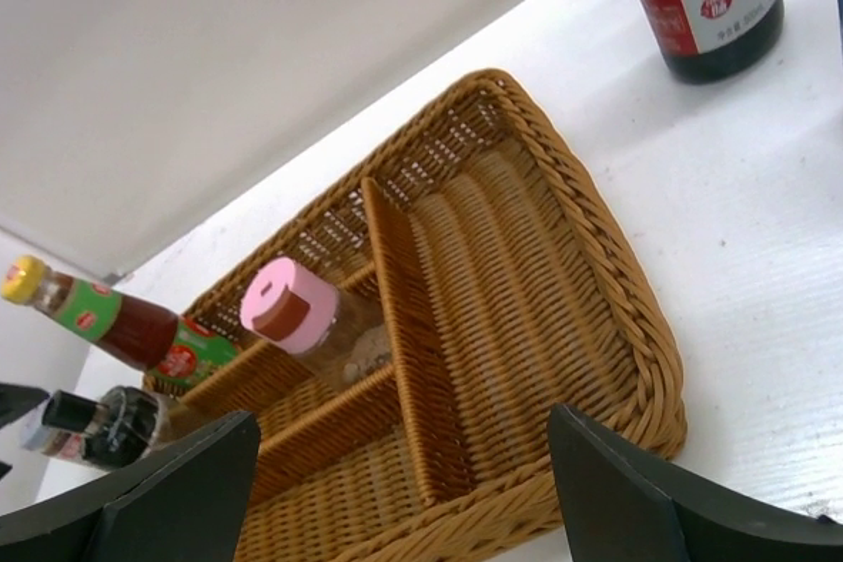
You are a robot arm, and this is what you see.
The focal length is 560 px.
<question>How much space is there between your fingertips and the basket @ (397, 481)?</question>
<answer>203mm</answer>
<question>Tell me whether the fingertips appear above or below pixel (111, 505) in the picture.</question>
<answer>above</answer>
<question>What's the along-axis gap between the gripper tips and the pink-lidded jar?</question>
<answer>132mm</answer>
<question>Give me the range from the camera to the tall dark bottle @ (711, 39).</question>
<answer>303mm</answer>
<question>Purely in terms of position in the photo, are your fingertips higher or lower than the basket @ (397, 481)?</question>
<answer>higher</answer>
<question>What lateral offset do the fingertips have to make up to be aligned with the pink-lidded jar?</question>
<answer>left 45mm</answer>
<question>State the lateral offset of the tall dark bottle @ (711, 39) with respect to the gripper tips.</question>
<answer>right 165mm</answer>
